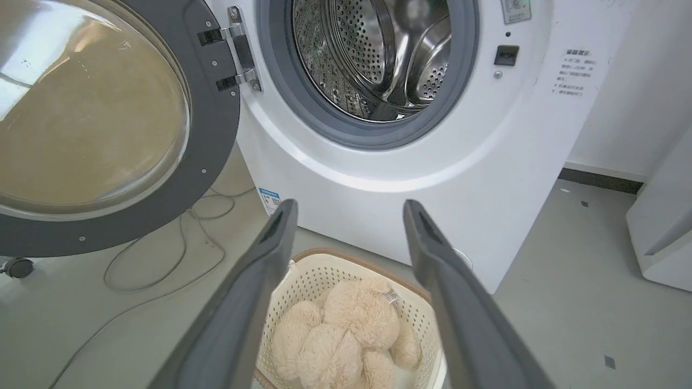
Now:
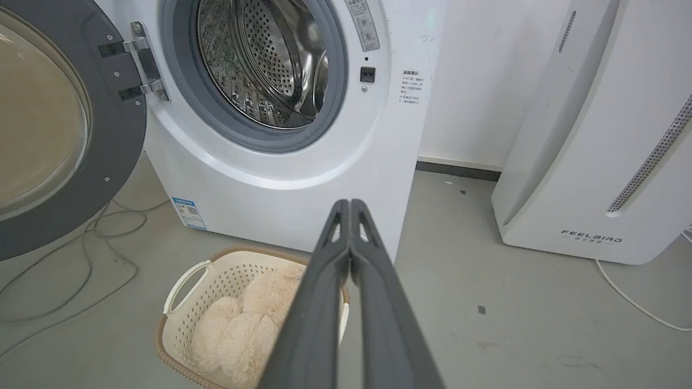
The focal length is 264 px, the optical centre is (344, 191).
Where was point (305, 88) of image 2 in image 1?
[396, 75]
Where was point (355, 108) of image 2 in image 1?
[480, 100]
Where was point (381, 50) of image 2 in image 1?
[533, 22]
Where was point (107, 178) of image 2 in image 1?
[204, 170]
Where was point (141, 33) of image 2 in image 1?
[238, 19]
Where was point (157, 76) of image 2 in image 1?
[251, 65]
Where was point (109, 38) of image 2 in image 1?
[208, 24]
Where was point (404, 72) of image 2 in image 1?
[568, 52]
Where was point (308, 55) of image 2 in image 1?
[404, 36]
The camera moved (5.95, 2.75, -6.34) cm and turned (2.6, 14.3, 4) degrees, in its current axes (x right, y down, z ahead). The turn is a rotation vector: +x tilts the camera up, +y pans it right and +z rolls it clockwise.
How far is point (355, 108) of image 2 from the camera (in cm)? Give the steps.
Same point in image 1: (480, 100)
Lens distortion: small
Without the rotation = (480, 100) rotated by (-2.6, -14.3, -4) degrees = (398, 114)
Disparity in x = 398 - 355 = 43 px
Pixels from centre = 398 - 344 = 54 px
Depth = (focal length * move right - pixels from centre * move ahead) / disparity = (264 * 5.95 - 54 * (-6.34)) / 43 = (1570.8 - (-342.36)) / 43 = 1913.16 / 43 = 44.5 cm
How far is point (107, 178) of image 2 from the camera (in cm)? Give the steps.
Same point in image 1: (204, 170)
Lens distortion: too large to triangulate
Estimated depth ≈ 47.1 cm
